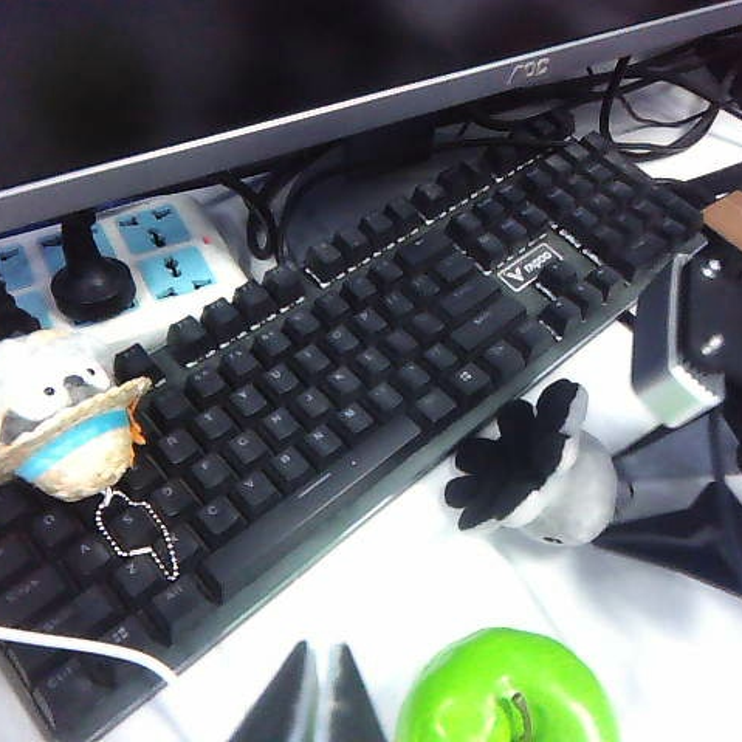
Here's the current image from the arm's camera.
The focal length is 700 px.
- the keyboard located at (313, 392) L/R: Left
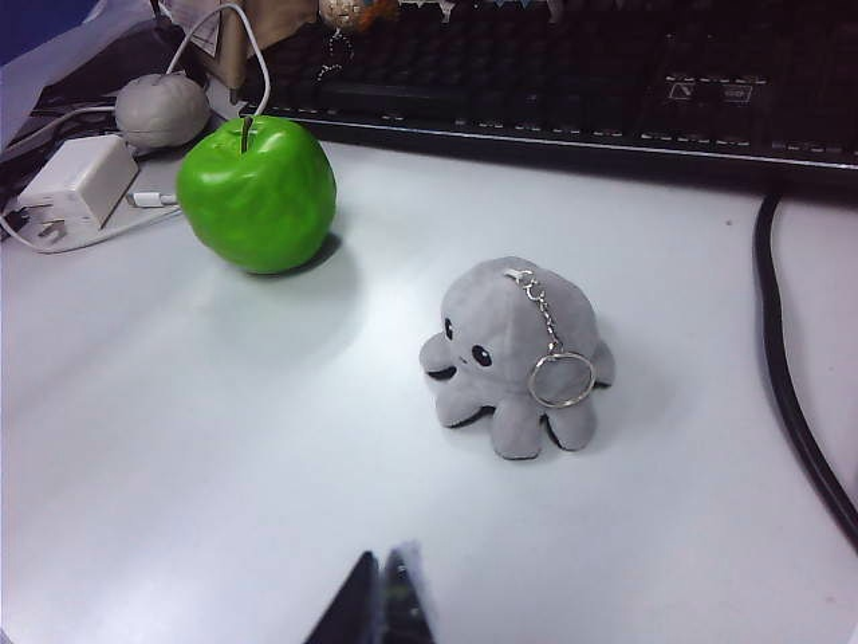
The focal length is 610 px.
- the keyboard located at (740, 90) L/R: Right
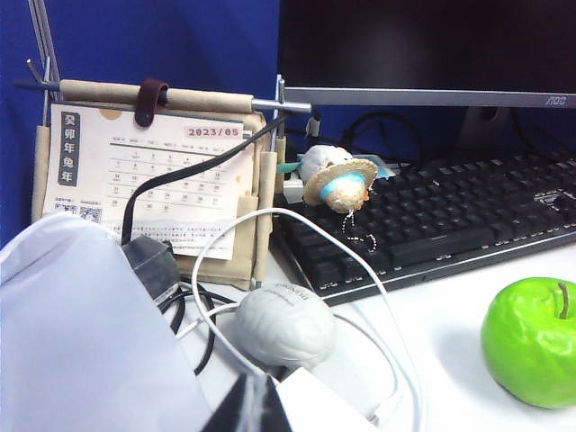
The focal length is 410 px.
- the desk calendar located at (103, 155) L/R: Left
